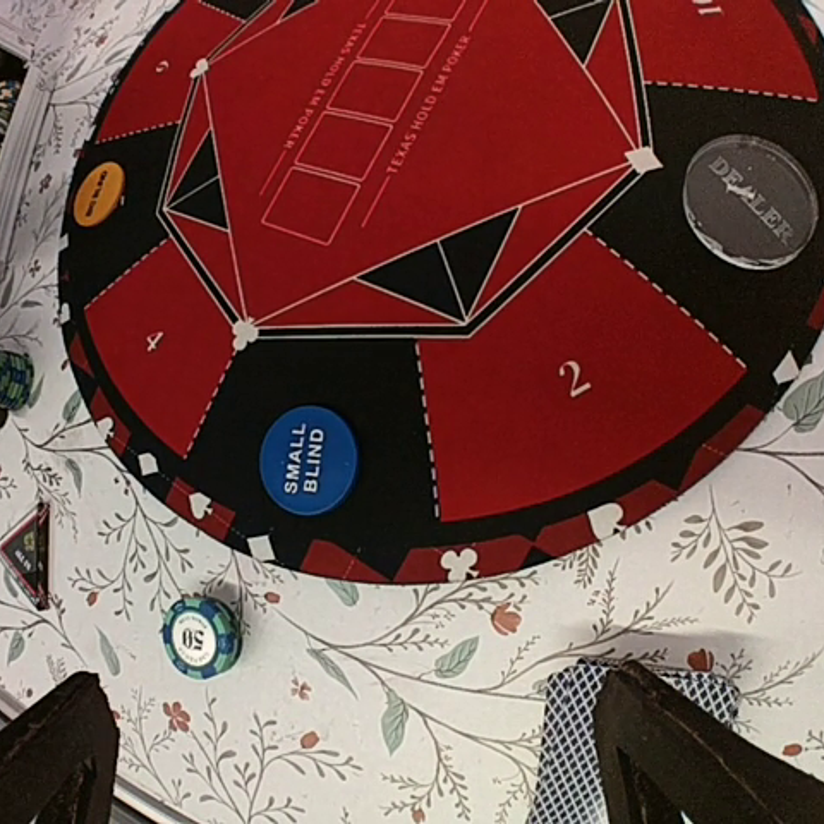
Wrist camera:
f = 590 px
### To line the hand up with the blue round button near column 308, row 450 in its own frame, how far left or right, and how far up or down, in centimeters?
left by 1.8 centimeters, down by 3.8 centimeters

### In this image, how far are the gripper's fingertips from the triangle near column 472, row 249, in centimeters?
around 20.0 centimeters

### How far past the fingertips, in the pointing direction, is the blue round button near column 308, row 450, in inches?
around 6.4 inches

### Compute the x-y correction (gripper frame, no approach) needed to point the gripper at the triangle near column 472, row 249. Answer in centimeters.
right by 5.3 centimeters, up by 4.6 centimeters

